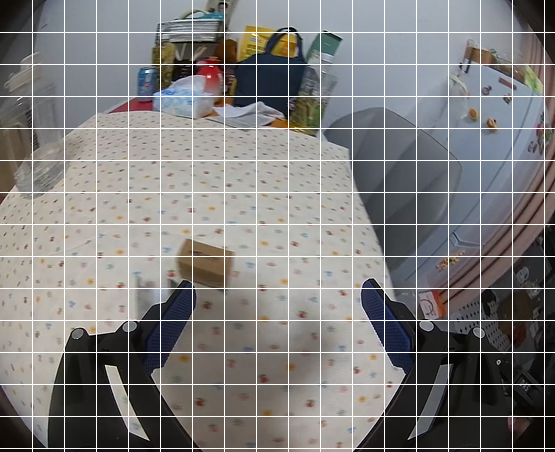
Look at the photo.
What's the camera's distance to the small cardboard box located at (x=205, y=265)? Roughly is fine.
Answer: From the lens, the small cardboard box located at (x=205, y=265) is about 0.17 m away.
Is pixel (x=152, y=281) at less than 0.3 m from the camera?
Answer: Yes.
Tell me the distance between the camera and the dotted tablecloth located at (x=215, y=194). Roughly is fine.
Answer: Relative to the camera, the dotted tablecloth located at (x=215, y=194) sits at a depth of 0.27 m.
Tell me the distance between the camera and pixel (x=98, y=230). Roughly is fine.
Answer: The camera sees pixel (x=98, y=230) at a depth of 0.18 m.
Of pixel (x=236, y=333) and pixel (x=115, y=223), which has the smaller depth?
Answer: In the depth comparison of pixel (x=236, y=333) and pixel (x=115, y=223), the closer one is pixel (x=236, y=333).
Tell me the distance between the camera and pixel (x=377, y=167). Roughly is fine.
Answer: The scene depth at pixel (x=377, y=167) is 0.61 m.
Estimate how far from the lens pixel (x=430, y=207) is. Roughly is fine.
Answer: Pixel (x=430, y=207) appears at a camera distance of 0.44 m.
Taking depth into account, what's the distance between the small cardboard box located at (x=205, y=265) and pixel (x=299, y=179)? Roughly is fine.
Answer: The actual distance between the small cardboard box located at (x=205, y=265) and pixel (x=299, y=179) is close to 0.24 m.
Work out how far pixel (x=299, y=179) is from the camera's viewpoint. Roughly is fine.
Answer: Pixel (x=299, y=179) appears at a camera distance of 0.36 m.
